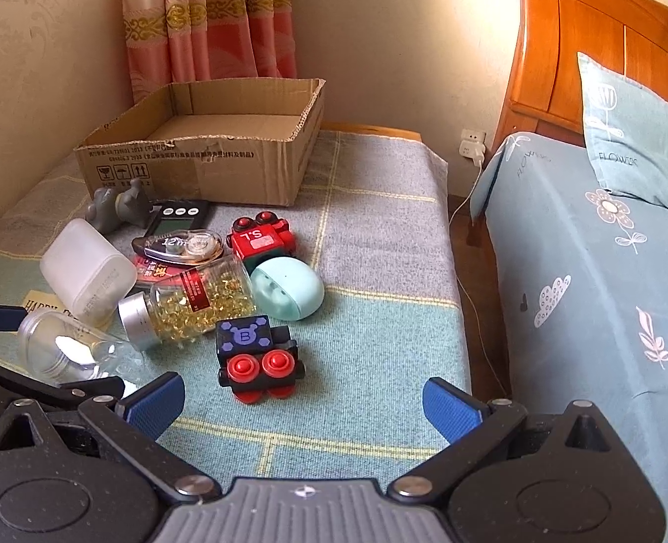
**Question:** Pixel column 124, row 268 and pixel column 296, row 250: which of them is farther from the lens?
**Answer:** pixel column 296, row 250

**Question:** Pixel column 610, row 409 and pixel column 135, row 247: which of them is farther from the lens?
**Answer:** pixel column 610, row 409

**Question:** Pixel column 254, row 57 and pixel column 420, row 410: which of them is farther from the lens?
**Answer:** pixel column 254, row 57

**Question:** What is the true 3D distance from pixel column 254, row 57 to pixel column 501, row 246?
**Answer:** 31.1 inches

